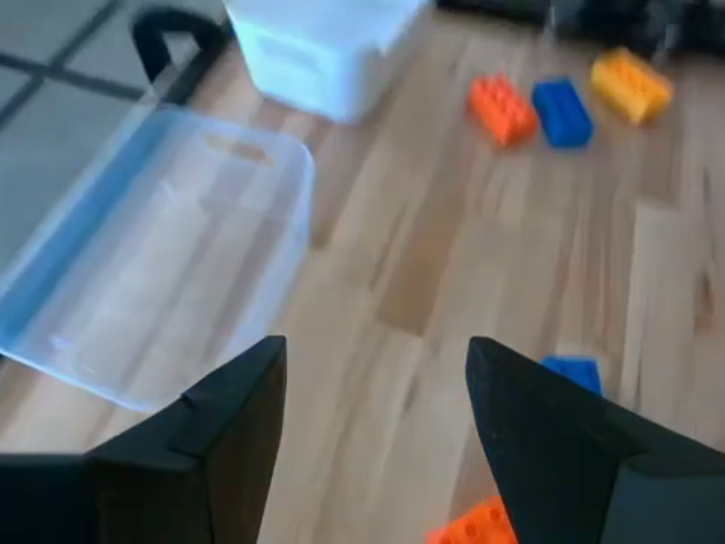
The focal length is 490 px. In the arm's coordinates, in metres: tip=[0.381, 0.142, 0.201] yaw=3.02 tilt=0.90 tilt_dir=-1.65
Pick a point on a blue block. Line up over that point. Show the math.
Blue block: pixel (567, 121)
Spot straight below the gripper: (377, 495)
Gap right in the picture ≈ 0.171 m
Gap up in the picture ≈ 0.288 m
Picture right, in the arm's axes = (cos(yaw), sin(yaw)) = (cos(3.02), sin(3.02)) = (-0.993, 0.121)
Picture up, in the arm's axes = (-sin(yaw), cos(yaw)) = (-0.121, -0.993)
Move = gap right × picture right + gap up × picture up = 0.171 × (-0.993, 0.121) + 0.288 × (-0.121, -0.993) = (-0.205, -0.265) m
Goal = tip + move = (0.381, 0.142) + (-0.205, -0.265) = (0.176, -0.123) m
Length of the move = √((-0.205)² + (-0.265)²) = 0.335 m
Lined up to begin with (within 0.02 m)? 0.335 ≥ 0.02, so no
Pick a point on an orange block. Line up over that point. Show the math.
Orange block: pixel (503, 111)
Spot straight below the gripper: (377, 495)
Gap right in the picture ≈ 0.120 m
Gap up in the picture ≈ 0.303 m
Picture right, in the arm's axes = (cos(yaw), sin(yaw)) = (cos(3.02), sin(3.02)) = (-0.993, 0.121)
Picture up, in the arm's axes = (-sin(yaw), cos(yaw)) = (-0.121, -0.993)
Move = gap right × picture right + gap up × picture up = 0.120 × (-0.993, 0.121) + 0.303 × (-0.121, -0.993) = (-0.156, -0.286) m
Goal = tip + move = (0.381, 0.142) + (-0.156, -0.286) = (0.225, -0.144) m
Length of the move = √((-0.156)² + (-0.286)²) = 0.326 m
Lined up to begin with (within 0.02 m)? 0.326 ≥ 0.02, so no
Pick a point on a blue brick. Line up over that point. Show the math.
Blue brick: pixel (580, 367)
Spot straight below the gripper: (377, 495)
Gap right in the picture ≈ 0.128 m
Gap up in the picture ≈ 0.070 m
Picture right, in the arm's axes = (cos(yaw), sin(yaw)) = (cos(3.02), sin(3.02)) = (-0.993, 0.121)
Picture up, in the arm's axes = (-sin(yaw), cos(yaw)) = (-0.121, -0.993)
Move = gap right × picture right + gap up × picture up = 0.128 × (-0.993, 0.121) + 0.070 × (-0.121, -0.993) = (-0.136, -0.054) m
Goal = tip + move = (0.381, 0.142) + (-0.136, -0.054) = (0.245, 0.088) m
Length of the move = √((-0.136)² + (-0.054)²) = 0.146 m
Lined up to begin with (within 0.02 m)? 0.146 ≥ 0.02, so no
